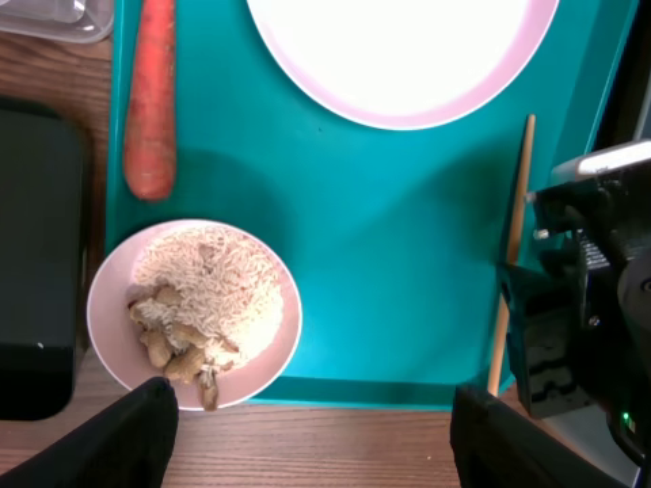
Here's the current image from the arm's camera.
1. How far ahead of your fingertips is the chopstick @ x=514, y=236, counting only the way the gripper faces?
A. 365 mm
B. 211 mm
B
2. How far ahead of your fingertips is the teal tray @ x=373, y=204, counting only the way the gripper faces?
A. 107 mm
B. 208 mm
B
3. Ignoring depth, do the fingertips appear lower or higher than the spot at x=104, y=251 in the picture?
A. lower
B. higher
A
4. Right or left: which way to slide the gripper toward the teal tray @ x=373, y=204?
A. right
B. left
A
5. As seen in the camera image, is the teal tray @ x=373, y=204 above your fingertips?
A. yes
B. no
A
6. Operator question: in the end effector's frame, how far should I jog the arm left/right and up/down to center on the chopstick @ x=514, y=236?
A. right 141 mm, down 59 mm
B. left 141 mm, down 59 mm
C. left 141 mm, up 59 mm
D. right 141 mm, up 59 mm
A
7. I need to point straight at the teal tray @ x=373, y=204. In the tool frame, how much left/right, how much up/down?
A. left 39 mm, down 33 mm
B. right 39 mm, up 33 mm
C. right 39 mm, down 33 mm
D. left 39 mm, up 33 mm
C
